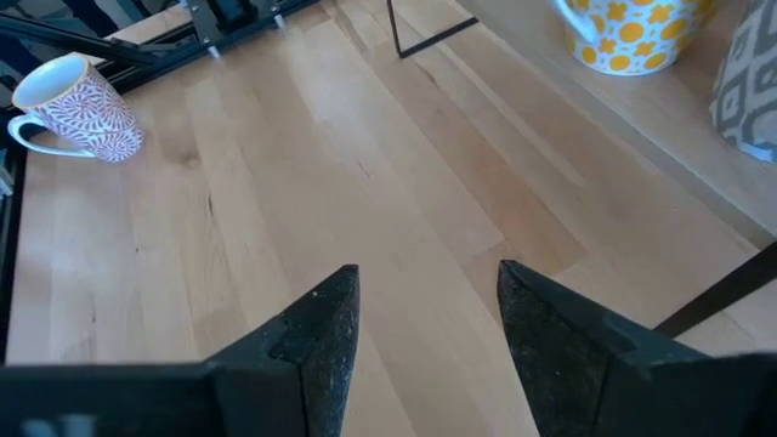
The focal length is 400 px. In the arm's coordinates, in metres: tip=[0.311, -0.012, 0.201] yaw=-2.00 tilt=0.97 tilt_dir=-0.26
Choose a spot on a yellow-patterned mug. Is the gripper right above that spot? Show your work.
Yellow-patterned mug: at (631, 30)
Going straight down, the gripper lands at: (472, 406)
Gap right in the image: about 0.103 m
Gap up in the image: about 0.140 m
Image right, in the arm's axes = (cos(yaw), sin(yaw)) = (cos(-2.00), sin(-2.00)) = (-0.416, -0.909)
Image up, in the arm's axes = (-sin(yaw), cos(yaw)) = (0.909, -0.416)
Move = gap right * image right + gap up * image up = 0.103 * (-0.416, -0.909) + 0.140 * (0.909, -0.416) = (0.084, -0.152) m
Target = tip + move = (0.311, -0.012) + (0.084, -0.152) = (0.395, -0.164) m
Distance to move = sqrt(0.084^2 + (-0.152)^2) = 0.174 m
Lined up (within 0.02 m)? 0.174 >= 0.02, so no
